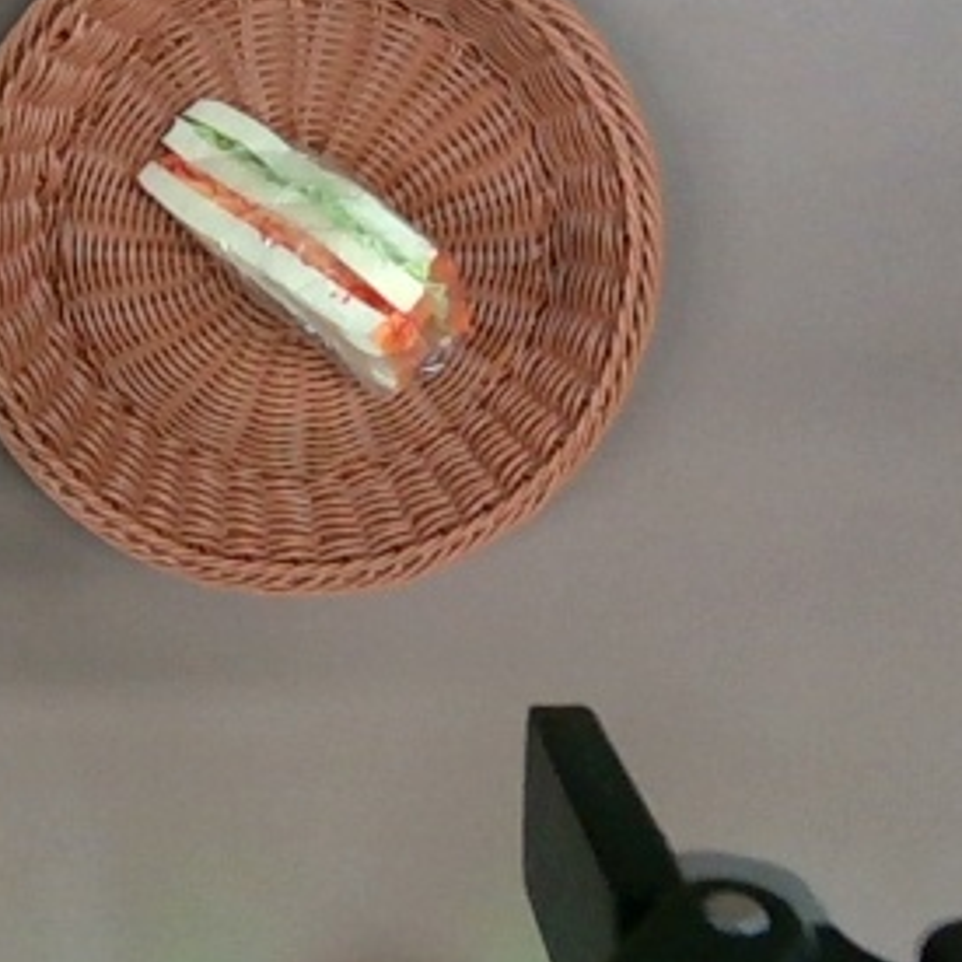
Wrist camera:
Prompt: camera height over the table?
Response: 59.0 cm

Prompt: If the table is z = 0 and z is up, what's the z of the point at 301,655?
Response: 0.0 cm

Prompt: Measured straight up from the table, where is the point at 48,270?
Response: 1.6 cm

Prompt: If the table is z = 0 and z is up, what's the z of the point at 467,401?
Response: 1.7 cm

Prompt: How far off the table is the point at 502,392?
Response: 2.1 cm

